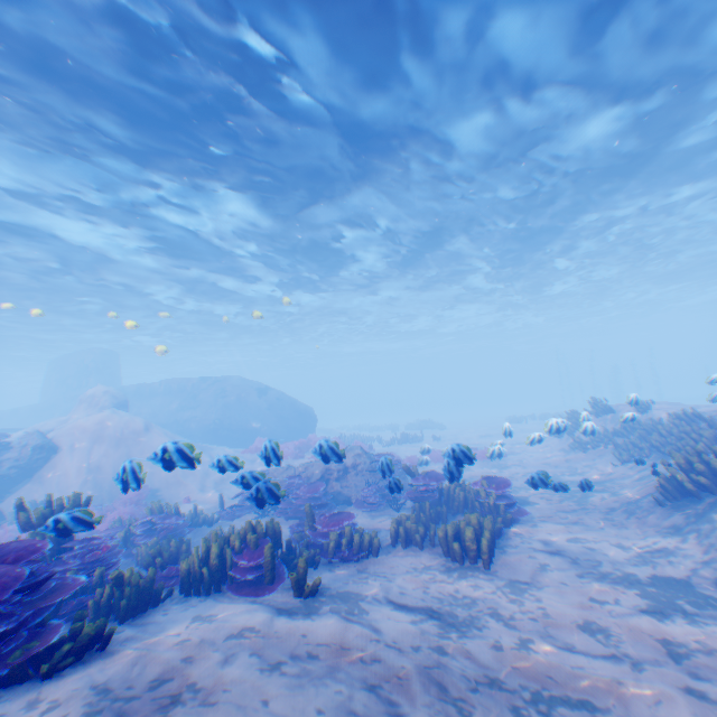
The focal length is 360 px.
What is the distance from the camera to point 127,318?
32.3 m

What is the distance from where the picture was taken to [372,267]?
25266 mm

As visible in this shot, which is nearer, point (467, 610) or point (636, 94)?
point (467, 610)

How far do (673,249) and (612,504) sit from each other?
27.5 m

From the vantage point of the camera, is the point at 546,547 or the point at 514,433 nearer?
the point at 546,547

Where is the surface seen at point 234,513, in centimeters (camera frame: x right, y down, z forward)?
(-421, 527, 1218)

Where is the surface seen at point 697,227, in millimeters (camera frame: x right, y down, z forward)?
(22318, -8595, 23609)

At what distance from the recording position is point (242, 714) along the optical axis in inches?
110

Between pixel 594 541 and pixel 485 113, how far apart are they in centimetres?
1307

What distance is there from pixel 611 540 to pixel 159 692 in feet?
28.0

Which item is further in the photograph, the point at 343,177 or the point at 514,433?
the point at 514,433

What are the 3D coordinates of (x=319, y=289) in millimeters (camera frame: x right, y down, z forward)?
(-3138, -5594, 29109)

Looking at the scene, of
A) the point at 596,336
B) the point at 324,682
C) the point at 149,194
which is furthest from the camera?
the point at 596,336

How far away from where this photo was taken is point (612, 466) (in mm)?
12844

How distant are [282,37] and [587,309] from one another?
50.2m

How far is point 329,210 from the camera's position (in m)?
17.3

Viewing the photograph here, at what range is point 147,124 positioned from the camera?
1137 cm

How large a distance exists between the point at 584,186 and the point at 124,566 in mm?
22942

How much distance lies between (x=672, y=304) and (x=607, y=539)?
187 feet

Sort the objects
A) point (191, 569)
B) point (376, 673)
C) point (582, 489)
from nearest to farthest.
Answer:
1. point (376, 673)
2. point (191, 569)
3. point (582, 489)

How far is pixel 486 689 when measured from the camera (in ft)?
12.1

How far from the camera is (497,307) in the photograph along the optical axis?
136 ft

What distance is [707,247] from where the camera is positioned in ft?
90.1
